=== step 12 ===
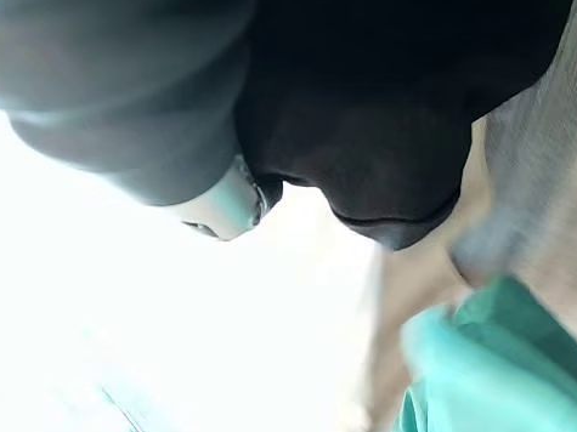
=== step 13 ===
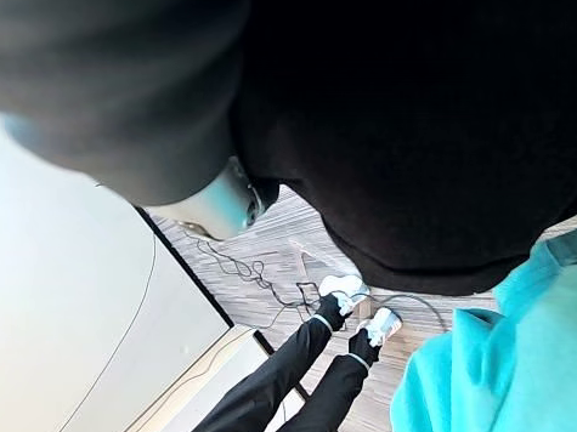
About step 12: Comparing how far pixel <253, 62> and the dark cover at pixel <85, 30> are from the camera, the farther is pixel <253, 62>.
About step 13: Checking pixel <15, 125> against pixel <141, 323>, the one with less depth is pixel <15, 125>.
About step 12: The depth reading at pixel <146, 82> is 2.8 inches.
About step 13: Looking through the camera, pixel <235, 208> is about 4.4 inches away.
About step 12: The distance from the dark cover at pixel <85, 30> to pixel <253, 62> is 1.7 inches.
